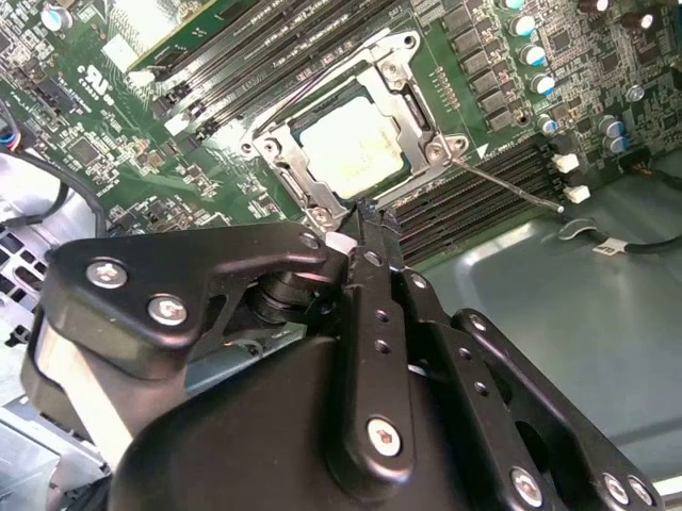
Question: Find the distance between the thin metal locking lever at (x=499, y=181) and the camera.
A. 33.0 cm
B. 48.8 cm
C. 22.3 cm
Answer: C

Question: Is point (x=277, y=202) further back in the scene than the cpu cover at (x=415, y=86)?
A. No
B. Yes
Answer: B

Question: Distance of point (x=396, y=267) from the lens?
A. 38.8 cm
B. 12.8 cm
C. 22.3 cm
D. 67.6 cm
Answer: B

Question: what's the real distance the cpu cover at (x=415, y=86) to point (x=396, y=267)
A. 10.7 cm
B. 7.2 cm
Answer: A

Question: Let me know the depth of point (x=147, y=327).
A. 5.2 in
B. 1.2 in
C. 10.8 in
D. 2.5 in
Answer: D

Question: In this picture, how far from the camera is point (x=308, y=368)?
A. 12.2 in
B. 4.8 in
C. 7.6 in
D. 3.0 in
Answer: D

